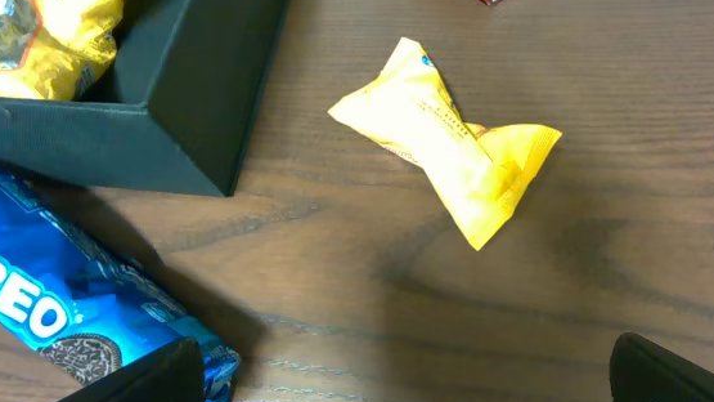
- To center the gripper's aim on the yellow wrapper located at (479, 162), which vertical direction in the camera picture?
= up
- Where's the blue Oreo packet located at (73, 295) relative to the claw, left or right?
= left
- Which side would I find the yellow wrapper located at (479, 162) on relative to my fingers, left or right?
= right
- How far does the hand have to reach forward to get level with the blue Oreo packet (mm)? Roughly is fine. Leave out the unit.
= 66
